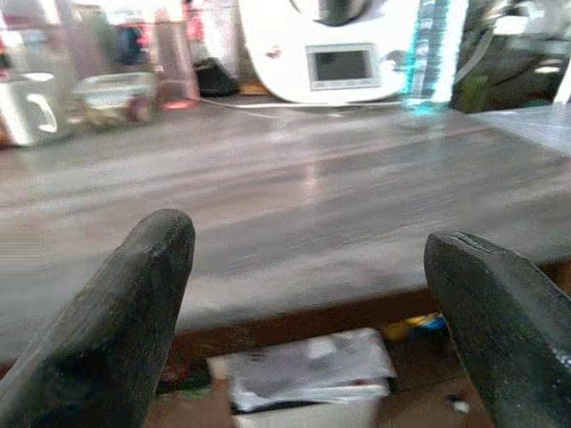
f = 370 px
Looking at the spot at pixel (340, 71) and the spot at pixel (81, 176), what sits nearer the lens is the spot at pixel (81, 176).
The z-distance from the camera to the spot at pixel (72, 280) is 24 centimetres.
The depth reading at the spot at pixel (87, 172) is 41 centimetres.
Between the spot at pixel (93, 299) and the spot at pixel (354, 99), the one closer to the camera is the spot at pixel (93, 299).
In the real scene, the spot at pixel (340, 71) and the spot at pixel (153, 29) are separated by 32 centimetres, point to point.
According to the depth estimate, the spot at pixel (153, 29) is 60 centimetres from the camera.
